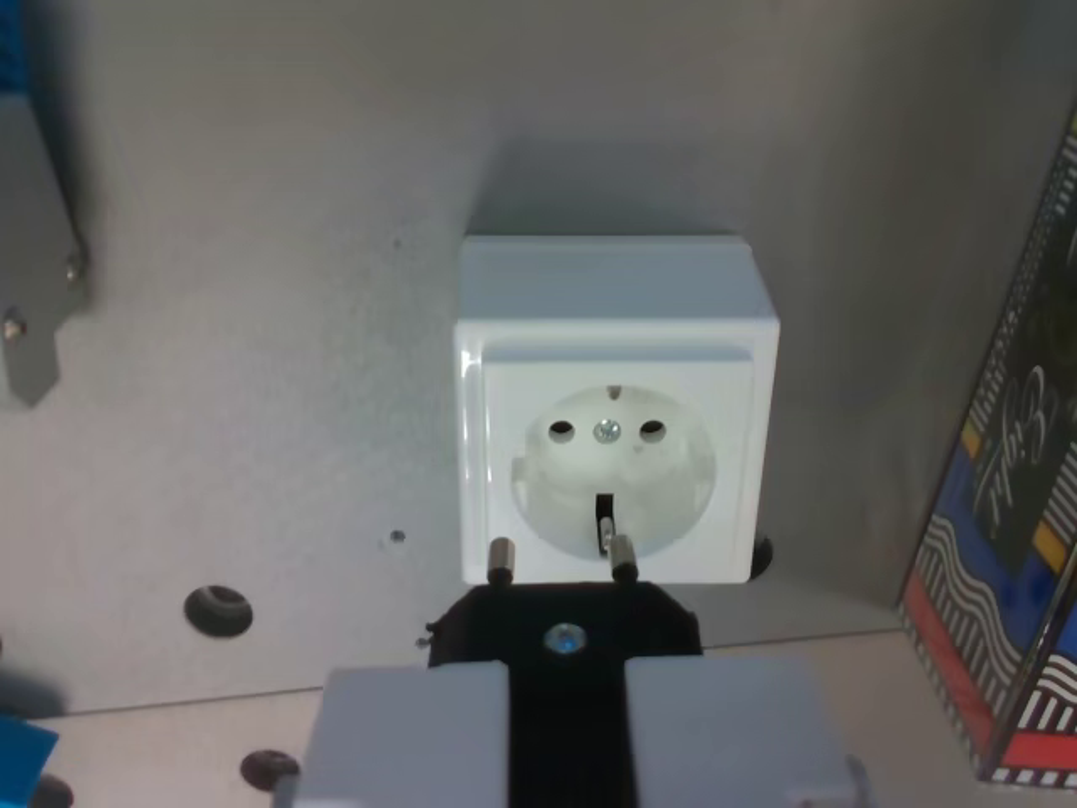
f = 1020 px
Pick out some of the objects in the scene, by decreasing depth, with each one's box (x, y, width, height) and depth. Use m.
1. blue plastic part: [0, 717, 59, 91], 0.277 m
2. colorful patterned box: [899, 116, 178, 672], 0.228 m
3. gray metal bracket: [0, 94, 86, 315], 0.208 m
4. white power socket: [454, 237, 325, 347], 0.188 m

